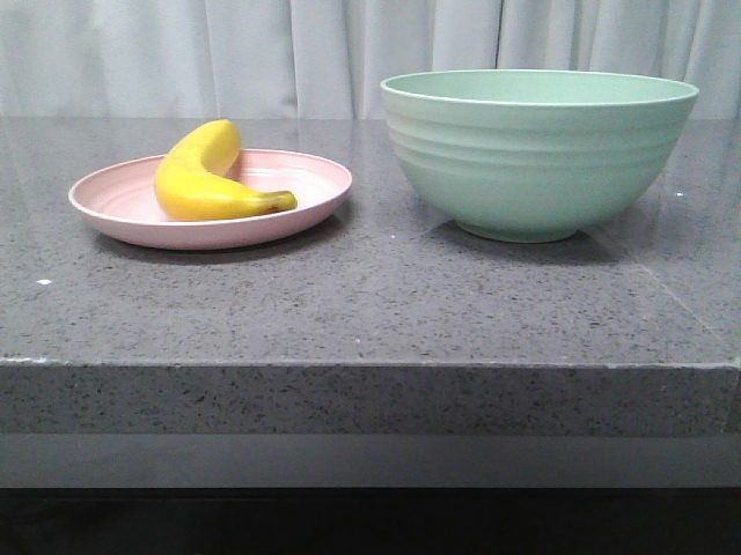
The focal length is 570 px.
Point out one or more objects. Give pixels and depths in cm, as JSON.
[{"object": "yellow banana", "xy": [191, 183], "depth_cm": 35.8}, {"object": "green bowl", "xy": [504, 155], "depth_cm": 30.8}, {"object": "pink plate", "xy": [122, 202], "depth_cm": 44.1}, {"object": "white curtain", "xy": [61, 60], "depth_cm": 80.6}]
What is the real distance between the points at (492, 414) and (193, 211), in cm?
21.4
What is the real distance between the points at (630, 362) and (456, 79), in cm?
29.4
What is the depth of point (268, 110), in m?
0.832
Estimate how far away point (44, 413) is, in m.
0.261
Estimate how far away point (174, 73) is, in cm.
83.3
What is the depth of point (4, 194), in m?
0.878
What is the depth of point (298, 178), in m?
0.493
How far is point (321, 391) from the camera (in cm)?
25.6
